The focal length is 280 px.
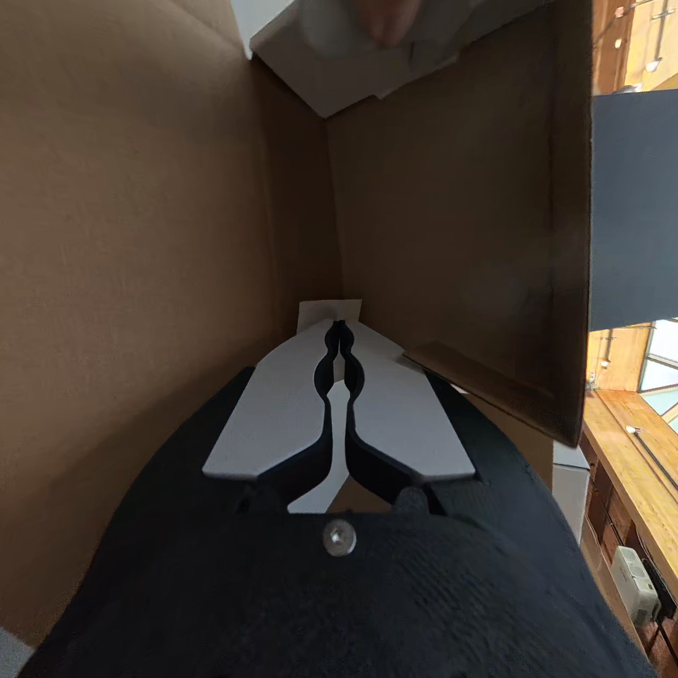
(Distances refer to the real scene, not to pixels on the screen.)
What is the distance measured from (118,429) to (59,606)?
0.05 meters

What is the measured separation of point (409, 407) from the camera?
0.08m

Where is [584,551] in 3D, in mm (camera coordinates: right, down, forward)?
(460, 399, 534)

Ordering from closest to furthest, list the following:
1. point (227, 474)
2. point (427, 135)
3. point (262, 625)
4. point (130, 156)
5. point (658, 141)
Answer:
point (262, 625) → point (227, 474) → point (130, 156) → point (427, 135) → point (658, 141)

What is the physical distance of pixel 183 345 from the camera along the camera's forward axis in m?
0.10

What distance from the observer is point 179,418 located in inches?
3.72

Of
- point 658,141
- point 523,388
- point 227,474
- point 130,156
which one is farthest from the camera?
point 658,141

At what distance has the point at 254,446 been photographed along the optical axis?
70 millimetres

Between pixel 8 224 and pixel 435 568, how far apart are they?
0.11 m

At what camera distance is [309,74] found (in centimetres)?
12.7

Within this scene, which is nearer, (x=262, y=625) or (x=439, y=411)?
(x=262, y=625)

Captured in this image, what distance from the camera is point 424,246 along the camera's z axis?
0.492ft

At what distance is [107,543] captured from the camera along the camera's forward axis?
52 mm

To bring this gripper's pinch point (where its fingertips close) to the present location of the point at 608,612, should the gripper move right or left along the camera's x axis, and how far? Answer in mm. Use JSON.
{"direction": "right", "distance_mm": 42}

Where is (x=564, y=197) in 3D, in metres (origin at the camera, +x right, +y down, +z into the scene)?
(0.078, -0.049, 0.098)

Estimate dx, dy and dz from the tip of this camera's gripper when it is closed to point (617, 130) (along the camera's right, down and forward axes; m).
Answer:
(0.331, -0.241, 0.194)

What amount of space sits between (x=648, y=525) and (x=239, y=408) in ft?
18.30

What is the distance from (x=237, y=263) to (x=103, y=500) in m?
0.09

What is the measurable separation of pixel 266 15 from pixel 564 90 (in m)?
0.12

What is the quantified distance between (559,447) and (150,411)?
418 millimetres

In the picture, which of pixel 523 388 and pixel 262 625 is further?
pixel 523 388

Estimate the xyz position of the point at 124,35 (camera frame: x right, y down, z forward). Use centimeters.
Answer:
(-6.0, -8.5, 7.9)

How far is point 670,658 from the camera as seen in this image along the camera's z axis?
11.038ft

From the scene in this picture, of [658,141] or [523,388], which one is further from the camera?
[658,141]

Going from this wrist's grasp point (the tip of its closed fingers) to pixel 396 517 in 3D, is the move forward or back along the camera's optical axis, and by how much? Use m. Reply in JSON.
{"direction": "back", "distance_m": 0.092}

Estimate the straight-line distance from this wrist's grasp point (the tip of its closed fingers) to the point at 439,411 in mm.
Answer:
76

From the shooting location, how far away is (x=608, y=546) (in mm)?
4971
